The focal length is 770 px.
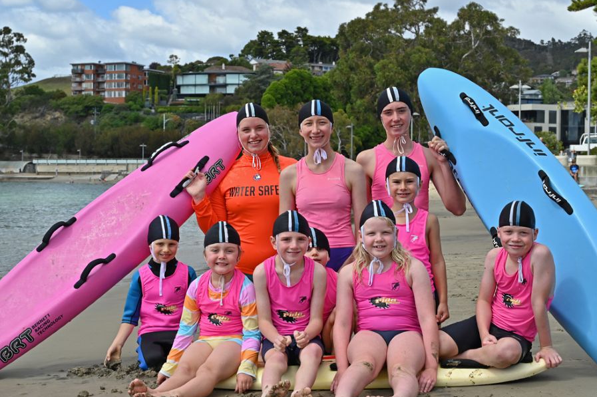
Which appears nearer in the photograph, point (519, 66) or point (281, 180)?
point (281, 180)

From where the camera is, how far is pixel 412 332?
13.3ft

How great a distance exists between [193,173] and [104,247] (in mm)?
952

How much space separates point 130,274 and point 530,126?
69.1 metres

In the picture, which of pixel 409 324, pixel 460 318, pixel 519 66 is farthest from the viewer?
pixel 519 66

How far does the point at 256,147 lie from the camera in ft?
15.8

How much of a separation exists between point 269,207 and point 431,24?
4155 cm

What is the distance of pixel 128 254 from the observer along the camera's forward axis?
5669 millimetres

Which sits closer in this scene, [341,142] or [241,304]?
[241,304]

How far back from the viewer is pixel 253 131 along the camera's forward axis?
4780 millimetres

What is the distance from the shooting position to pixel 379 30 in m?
45.4

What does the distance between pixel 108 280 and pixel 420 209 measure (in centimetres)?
242

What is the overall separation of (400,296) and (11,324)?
2.91 metres

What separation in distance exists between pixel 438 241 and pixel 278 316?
1032mm

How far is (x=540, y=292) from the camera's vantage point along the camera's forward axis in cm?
411

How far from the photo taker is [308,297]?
13.9ft

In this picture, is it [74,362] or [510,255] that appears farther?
[74,362]

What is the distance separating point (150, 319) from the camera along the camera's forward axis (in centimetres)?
485

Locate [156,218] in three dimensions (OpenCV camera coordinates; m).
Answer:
(-0.89, 0.12, 4.84)

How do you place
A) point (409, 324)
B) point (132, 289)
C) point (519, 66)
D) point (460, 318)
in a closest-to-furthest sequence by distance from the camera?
point (409, 324), point (132, 289), point (460, 318), point (519, 66)

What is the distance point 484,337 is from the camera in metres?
4.21

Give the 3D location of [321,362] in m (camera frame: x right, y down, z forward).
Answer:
(0.13, 0.90, 4.24)

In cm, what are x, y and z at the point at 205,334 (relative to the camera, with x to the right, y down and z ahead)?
(-53, 77, 437)
